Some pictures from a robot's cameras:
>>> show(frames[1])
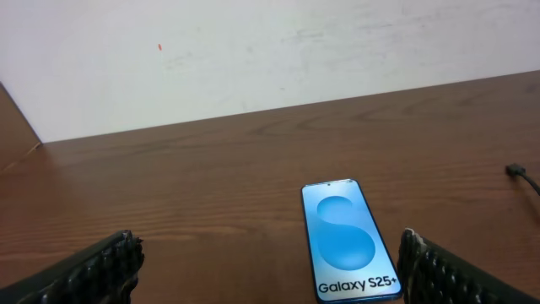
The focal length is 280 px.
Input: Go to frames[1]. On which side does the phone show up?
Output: Right.
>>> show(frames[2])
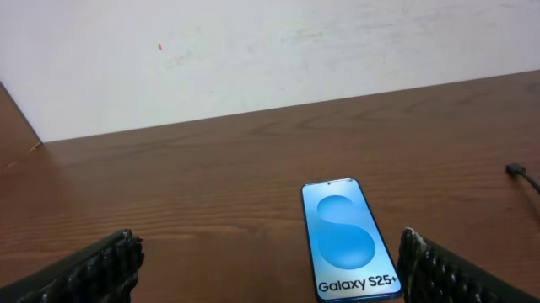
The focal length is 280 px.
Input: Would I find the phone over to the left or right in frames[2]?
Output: Right.
